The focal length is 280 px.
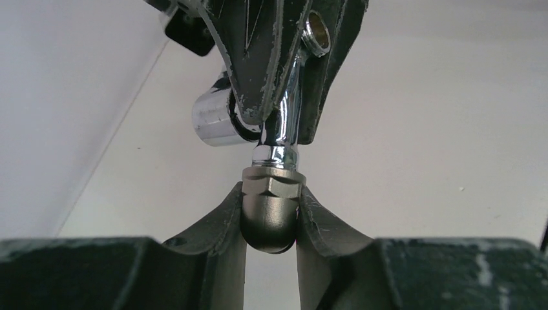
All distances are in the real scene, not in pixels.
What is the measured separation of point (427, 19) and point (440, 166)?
21.2cm

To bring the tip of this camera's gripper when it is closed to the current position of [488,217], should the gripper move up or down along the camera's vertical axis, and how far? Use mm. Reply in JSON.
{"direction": "down", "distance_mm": 44}

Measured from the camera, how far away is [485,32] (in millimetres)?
337

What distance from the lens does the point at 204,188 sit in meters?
0.45

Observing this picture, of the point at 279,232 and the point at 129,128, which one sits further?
the point at 129,128

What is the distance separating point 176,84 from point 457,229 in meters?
0.54

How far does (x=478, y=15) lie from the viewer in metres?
0.35

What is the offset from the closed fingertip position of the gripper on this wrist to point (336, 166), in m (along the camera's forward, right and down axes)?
(0.214, 0.081, -0.004)

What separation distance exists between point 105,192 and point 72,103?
0.627 ft

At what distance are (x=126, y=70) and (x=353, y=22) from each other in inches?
24.35

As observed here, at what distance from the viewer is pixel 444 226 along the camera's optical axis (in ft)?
0.95

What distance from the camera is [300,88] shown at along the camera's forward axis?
120 mm

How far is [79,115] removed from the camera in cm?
56.7

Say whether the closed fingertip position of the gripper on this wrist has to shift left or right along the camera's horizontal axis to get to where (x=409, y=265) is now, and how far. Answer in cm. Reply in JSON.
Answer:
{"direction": "right", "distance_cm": 1.7}

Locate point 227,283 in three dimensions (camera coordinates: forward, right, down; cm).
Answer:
(7.4, -1.3, 3.4)

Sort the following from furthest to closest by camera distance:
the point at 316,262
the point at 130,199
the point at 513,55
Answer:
the point at 130,199
the point at 513,55
the point at 316,262

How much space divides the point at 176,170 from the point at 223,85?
38.6 centimetres

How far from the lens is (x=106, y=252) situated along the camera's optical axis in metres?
0.03

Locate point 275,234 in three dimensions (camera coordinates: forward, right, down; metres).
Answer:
(0.103, 0.000, 0.029)

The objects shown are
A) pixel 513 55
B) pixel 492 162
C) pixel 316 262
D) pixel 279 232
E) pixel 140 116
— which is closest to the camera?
pixel 316 262

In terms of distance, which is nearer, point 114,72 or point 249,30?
point 249,30

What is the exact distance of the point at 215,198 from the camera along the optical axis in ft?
1.42

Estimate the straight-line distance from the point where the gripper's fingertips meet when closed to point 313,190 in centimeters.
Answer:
22.5

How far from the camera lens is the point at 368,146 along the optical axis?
0.35 m

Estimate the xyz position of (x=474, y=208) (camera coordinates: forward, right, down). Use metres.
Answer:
(0.283, 0.205, 0.054)

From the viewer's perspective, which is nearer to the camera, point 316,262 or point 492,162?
point 316,262

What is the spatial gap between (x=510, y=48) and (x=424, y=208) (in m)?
0.21
